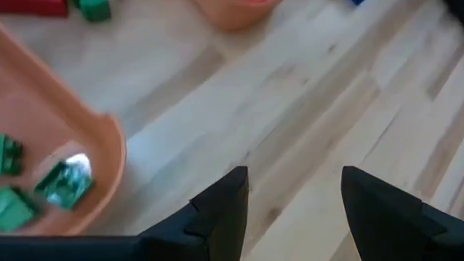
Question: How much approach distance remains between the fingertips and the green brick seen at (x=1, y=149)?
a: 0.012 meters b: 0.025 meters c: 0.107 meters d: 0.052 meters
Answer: c

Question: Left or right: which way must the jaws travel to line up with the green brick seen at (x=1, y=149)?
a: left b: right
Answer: a

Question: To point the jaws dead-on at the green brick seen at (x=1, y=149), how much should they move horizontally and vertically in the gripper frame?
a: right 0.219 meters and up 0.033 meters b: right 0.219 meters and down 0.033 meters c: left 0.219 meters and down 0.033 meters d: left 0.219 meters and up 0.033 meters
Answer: c

